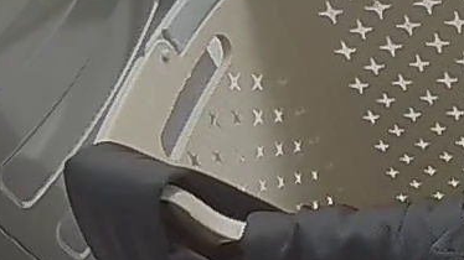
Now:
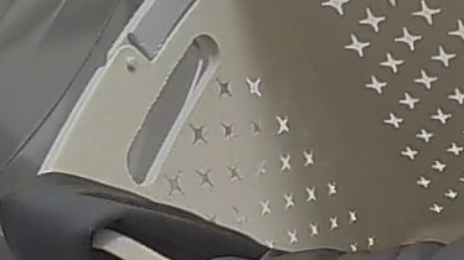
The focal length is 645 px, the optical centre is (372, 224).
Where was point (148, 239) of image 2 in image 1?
[202, 194]
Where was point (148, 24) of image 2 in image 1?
[177, 23]
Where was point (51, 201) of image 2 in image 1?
[115, 163]
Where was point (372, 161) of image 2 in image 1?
[351, 151]
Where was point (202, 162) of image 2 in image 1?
[215, 144]
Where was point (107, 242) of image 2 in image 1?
[172, 195]
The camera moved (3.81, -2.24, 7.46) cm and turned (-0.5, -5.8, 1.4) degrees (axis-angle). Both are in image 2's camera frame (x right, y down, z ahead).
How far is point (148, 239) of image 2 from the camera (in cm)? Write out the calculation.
In image 1: (202, 194)
Lens distortion: too large to triangulate
Depth ≈ 25.9 cm
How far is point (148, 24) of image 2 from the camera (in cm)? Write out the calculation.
In image 1: (177, 23)
Lens distortion: too large to triangulate
Depth ≈ 35.8 cm
